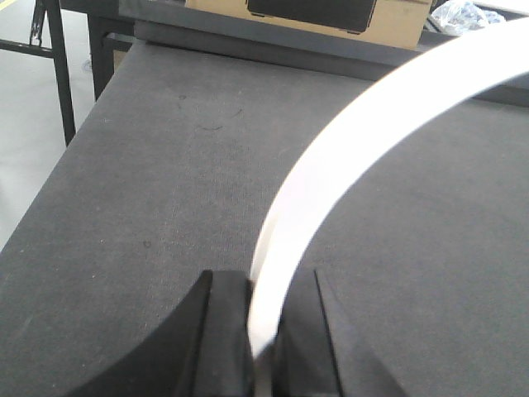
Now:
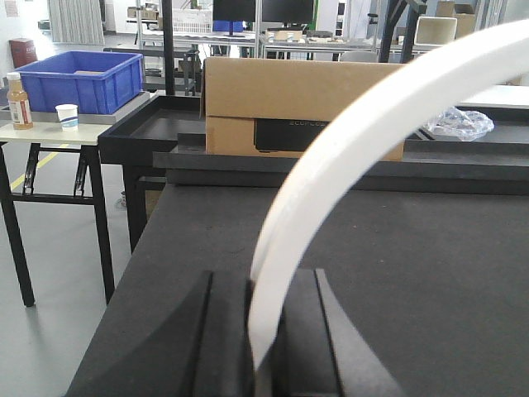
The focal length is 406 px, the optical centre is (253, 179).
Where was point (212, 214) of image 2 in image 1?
[187, 82]
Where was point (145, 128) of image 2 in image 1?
out of view
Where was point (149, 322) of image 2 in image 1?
[99, 195]
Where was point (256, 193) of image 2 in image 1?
[242, 66]
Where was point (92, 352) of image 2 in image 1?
[26, 222]
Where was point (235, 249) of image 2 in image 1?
[211, 126]
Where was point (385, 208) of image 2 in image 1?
hidden
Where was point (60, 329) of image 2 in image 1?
[17, 190]
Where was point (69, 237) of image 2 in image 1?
[29, 95]
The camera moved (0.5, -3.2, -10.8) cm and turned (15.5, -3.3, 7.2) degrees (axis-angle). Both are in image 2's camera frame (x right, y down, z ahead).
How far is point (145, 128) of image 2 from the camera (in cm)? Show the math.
Match in image 1: out of view, so can't triangulate
Depth by eye ~ 157.5 cm
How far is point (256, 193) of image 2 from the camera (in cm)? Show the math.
Match in image 1: (242, 66)
Lens distortion: small
With the camera's turn undone = (242, 66) rotated by (-15.5, 3.3, -7.2) degrees = (259, 179)
Disparity in y = 179 - 193 = -14 px
Pixels from centre = 179 - 179 = 0 px
Depth = (focal length * move down - pixels from centre * move ahead) / disparity = (406 * (-3.2) - 0 * (-10.8)) / (-14) = (-1299.2 - 0) / (-14) = -1299.2 / (-14) = 92.8 cm
